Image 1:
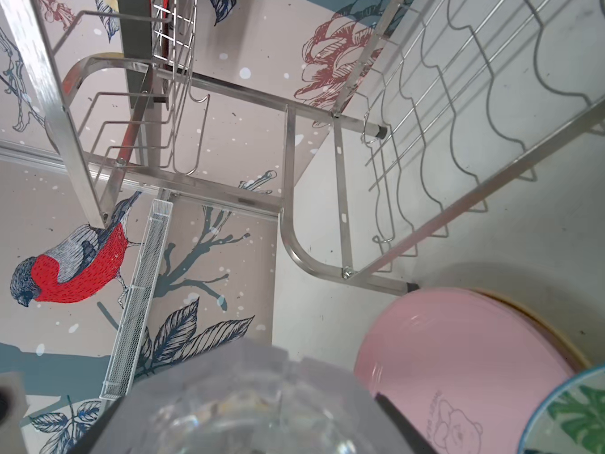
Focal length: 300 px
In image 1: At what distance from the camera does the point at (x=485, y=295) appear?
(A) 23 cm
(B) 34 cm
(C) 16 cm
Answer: (A) 23 cm
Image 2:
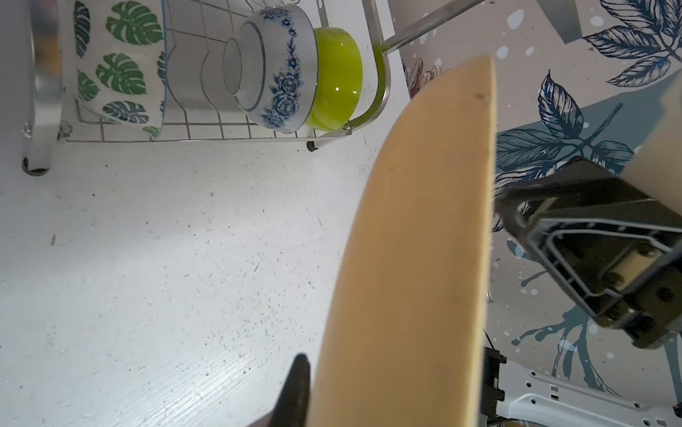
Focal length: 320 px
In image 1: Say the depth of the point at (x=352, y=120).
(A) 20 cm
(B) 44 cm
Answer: (B) 44 cm
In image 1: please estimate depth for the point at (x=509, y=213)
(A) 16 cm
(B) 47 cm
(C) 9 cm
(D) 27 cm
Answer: (D) 27 cm
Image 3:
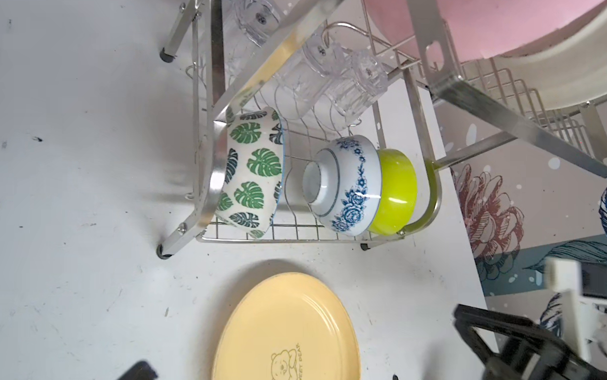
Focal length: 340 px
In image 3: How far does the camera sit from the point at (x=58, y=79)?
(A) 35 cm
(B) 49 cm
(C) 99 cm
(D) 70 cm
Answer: (A) 35 cm
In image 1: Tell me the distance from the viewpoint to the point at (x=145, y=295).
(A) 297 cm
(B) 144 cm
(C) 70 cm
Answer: (C) 70 cm
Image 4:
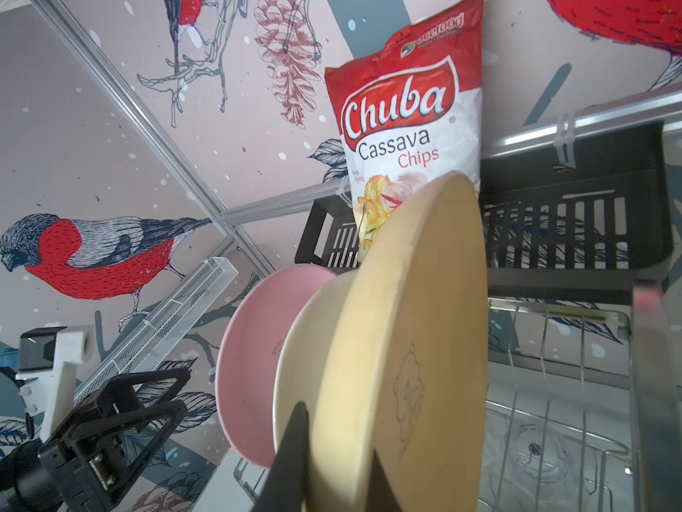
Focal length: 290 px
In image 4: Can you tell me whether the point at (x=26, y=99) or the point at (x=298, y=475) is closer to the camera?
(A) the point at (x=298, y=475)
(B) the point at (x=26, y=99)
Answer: (A) the point at (x=298, y=475)
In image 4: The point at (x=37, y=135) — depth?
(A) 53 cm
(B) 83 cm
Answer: (A) 53 cm
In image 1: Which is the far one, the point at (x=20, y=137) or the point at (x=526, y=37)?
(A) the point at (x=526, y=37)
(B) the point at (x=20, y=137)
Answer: (B) the point at (x=20, y=137)
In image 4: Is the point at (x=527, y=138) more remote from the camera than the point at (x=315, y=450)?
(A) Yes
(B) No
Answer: (A) Yes
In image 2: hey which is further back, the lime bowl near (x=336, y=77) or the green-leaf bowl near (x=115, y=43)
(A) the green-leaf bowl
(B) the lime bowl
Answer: (B) the lime bowl
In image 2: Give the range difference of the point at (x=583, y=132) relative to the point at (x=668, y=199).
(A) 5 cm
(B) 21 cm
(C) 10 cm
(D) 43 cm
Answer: (D) 43 cm
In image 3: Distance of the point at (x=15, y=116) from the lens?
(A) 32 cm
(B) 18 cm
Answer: (A) 32 cm
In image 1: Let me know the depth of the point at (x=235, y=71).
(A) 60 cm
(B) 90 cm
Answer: (A) 60 cm
